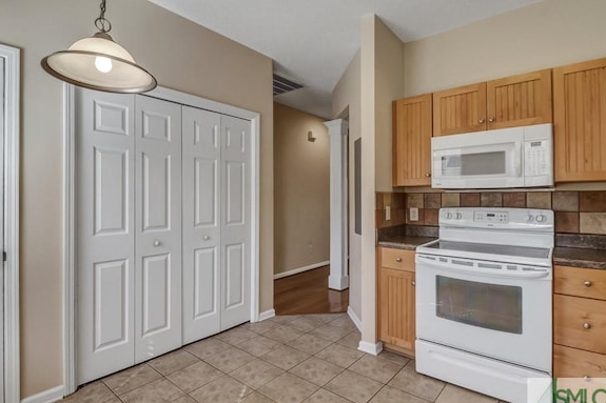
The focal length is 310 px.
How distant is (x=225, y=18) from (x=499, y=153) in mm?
2487

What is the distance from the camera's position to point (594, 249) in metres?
2.24

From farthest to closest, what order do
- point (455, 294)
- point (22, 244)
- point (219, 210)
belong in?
point (219, 210), point (455, 294), point (22, 244)

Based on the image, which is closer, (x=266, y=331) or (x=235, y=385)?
(x=235, y=385)

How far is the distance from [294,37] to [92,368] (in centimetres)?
321

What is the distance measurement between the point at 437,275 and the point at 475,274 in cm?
26

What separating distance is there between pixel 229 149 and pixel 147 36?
44.9 inches

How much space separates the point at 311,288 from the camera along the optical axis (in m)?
4.58

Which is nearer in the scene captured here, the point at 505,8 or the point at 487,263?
the point at 487,263

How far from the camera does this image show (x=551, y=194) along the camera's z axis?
2425mm

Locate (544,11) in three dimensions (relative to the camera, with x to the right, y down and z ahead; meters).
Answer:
(1.85, -1.47, 2.42)

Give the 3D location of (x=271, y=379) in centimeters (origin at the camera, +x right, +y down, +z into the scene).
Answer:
(-23, 130, 229)

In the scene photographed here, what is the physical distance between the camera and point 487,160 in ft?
7.88

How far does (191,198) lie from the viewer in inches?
110

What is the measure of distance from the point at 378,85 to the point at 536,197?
60.5 inches

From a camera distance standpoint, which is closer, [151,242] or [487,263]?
[487,263]

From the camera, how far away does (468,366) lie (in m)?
2.17

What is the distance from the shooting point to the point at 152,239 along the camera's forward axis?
99.1 inches

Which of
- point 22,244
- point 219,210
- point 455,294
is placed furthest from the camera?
point 219,210

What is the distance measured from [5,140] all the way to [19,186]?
281 millimetres

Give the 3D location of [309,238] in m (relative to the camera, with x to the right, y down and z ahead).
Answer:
(0.11, 0.67, 5.67)

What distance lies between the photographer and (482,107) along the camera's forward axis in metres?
2.47

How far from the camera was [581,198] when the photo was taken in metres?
2.32
